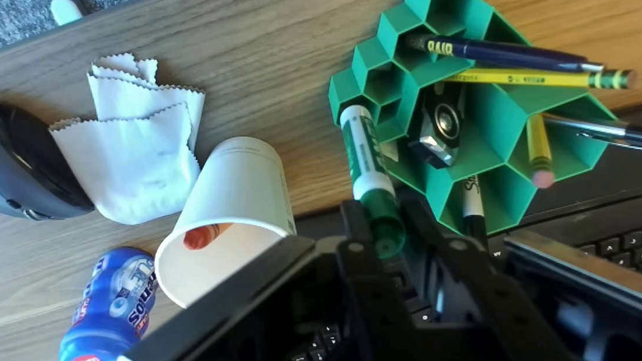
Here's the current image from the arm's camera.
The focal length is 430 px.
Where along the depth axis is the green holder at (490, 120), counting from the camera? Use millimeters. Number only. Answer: 244
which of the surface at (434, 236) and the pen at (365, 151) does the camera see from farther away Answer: pen at (365, 151)
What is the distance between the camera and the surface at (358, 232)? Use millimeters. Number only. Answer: 138
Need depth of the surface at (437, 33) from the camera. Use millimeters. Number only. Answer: 229
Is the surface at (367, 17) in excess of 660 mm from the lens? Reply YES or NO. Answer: NO
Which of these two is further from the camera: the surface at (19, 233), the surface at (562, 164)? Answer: surface at (19, 233)
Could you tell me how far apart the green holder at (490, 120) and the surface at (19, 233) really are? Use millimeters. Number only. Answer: 369
